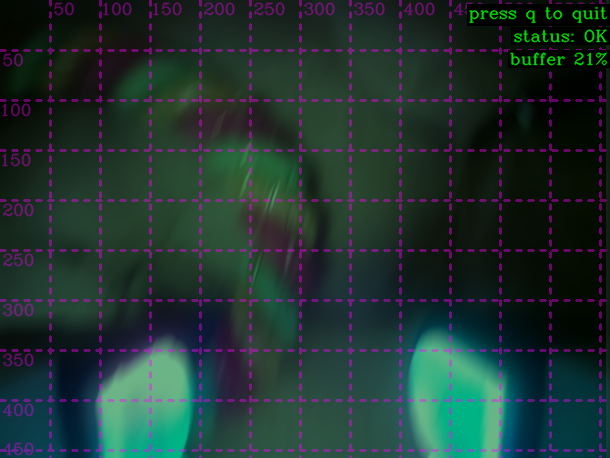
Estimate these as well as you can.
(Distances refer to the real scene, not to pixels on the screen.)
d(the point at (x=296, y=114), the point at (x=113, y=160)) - 5.8 cm
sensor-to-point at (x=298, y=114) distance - 9.7 cm
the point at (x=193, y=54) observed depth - 8.9 cm
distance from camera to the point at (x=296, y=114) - 9.7 cm
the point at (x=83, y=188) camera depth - 9.2 cm
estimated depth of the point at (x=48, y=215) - 9.0 cm
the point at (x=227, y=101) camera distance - 8.9 cm
